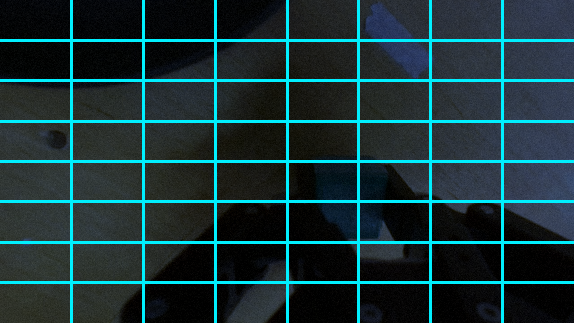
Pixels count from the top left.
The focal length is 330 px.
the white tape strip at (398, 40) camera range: 16.0 centimeters
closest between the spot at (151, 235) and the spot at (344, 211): The spot at (344, 211)
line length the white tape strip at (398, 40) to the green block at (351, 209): 8.5 centimeters
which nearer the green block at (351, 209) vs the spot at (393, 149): The green block at (351, 209)
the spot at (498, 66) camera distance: 17.0 centimeters
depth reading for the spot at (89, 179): 16.9 centimeters
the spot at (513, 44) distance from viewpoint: 16.7 centimeters
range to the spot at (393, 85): 16.8 centimeters
